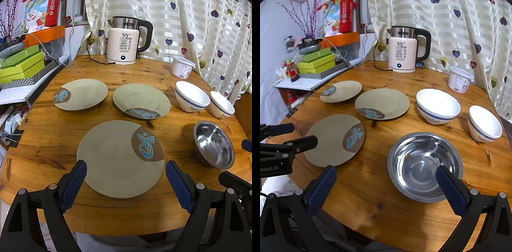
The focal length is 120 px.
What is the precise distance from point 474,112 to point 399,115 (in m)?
0.200

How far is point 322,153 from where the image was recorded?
22.3 cm

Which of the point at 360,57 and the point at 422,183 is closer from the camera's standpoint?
the point at 422,183

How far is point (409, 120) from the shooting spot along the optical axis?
0.299 meters

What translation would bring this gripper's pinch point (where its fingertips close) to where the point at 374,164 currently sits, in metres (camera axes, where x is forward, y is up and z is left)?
(0.088, -0.030, 0.022)

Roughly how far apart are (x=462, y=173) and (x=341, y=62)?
0.787 metres

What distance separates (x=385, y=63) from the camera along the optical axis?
0.669 m

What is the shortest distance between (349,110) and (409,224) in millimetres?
311

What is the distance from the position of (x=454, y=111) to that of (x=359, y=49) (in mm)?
815

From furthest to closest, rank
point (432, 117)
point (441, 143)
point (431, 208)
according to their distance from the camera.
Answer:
1. point (432, 117)
2. point (441, 143)
3. point (431, 208)

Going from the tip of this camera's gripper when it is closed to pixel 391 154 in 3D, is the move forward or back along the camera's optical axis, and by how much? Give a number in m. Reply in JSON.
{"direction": "forward", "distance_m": 0.058}

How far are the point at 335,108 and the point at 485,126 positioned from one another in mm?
443

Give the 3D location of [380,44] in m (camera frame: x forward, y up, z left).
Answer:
(0.666, 0.546, 0.037)

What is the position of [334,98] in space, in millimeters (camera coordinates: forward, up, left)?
(365, 95, 173)

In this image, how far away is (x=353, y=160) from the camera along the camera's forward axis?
0.220 meters

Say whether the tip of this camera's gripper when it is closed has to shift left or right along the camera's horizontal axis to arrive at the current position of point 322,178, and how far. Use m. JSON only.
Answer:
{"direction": "left", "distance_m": 0.051}

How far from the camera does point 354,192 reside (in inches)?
6.90

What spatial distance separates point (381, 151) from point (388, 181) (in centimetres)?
6.5

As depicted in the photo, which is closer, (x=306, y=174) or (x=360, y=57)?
(x=306, y=174)

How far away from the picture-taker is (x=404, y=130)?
0.274m

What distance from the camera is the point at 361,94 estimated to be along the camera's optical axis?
0.350m

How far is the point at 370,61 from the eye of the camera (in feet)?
2.275

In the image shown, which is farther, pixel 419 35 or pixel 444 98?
pixel 419 35

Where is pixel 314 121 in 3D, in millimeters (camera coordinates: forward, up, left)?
(300, 15, 207)

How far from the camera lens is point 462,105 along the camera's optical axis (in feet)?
1.175

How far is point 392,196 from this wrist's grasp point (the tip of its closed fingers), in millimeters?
87

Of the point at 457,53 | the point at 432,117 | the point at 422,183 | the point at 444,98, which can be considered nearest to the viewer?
the point at 422,183
